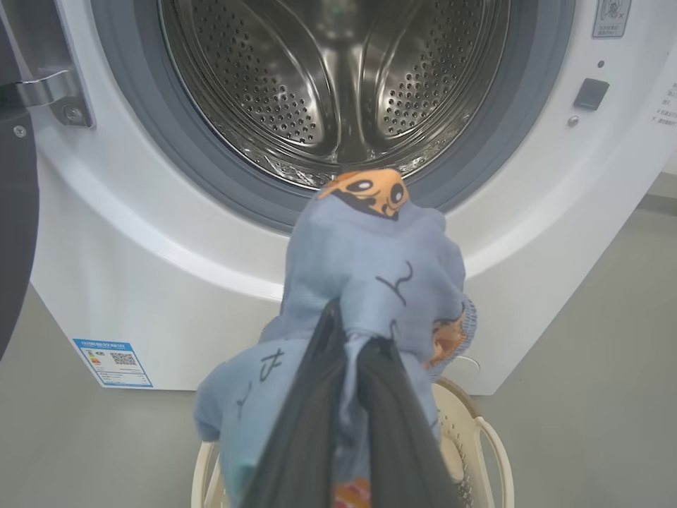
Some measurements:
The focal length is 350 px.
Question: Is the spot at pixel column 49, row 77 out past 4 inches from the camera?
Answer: Yep

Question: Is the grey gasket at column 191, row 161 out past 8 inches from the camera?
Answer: Yep

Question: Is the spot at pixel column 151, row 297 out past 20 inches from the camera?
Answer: Nope

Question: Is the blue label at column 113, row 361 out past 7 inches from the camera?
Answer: Yep

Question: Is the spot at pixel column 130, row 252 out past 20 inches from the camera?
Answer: Nope

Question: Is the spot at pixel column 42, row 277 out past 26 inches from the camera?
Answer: Nope

